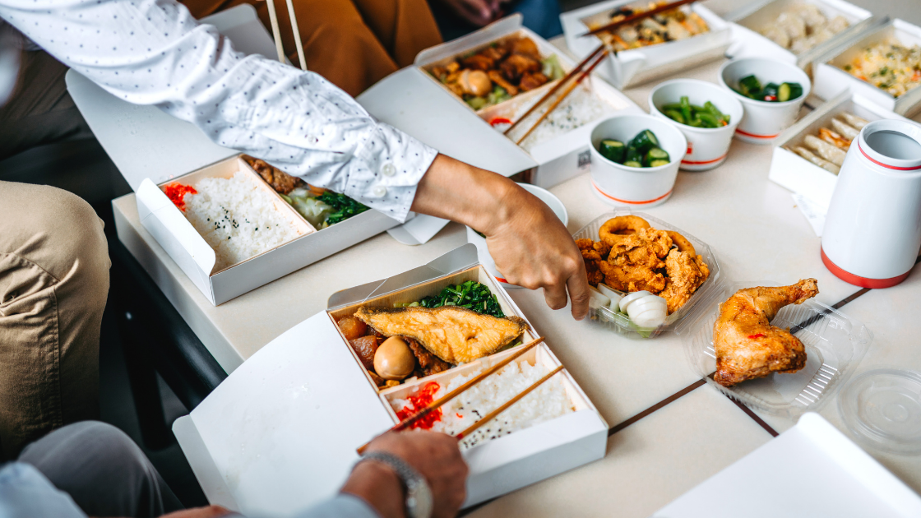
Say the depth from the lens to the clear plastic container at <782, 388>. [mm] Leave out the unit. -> 711
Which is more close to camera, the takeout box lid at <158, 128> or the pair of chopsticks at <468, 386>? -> pair of chopsticks
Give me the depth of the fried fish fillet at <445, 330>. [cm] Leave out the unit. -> 72.3
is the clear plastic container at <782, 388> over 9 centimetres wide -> yes
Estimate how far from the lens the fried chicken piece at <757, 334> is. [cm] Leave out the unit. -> 70.3
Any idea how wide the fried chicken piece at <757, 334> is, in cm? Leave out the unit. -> 9.4
